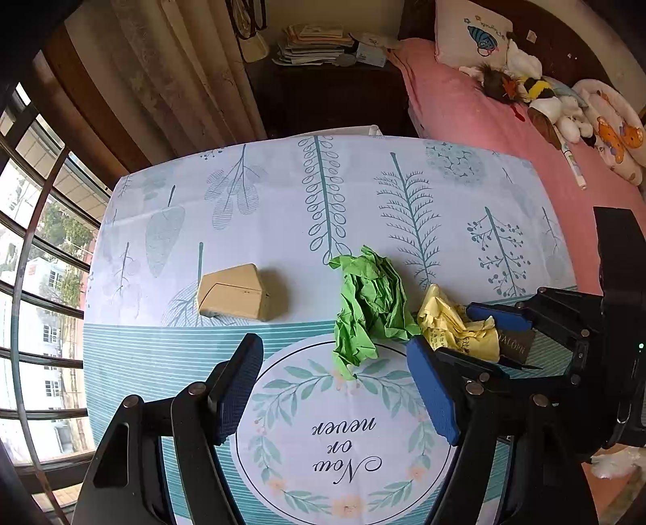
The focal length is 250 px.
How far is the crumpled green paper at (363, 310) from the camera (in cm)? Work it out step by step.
Real size ≈ 6.6 cm
Edge pixels: (335, 321), (405, 294)
Size in pixels = sqrt((405 - 335)^2 + (321 - 294)^2) = 75 px
Depth = focal length * real size / size in pixels = 250 * 6.6 / 75 = 22.0 cm
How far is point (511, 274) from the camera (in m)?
0.261
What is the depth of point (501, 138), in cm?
52.0
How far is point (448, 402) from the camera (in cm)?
7.7
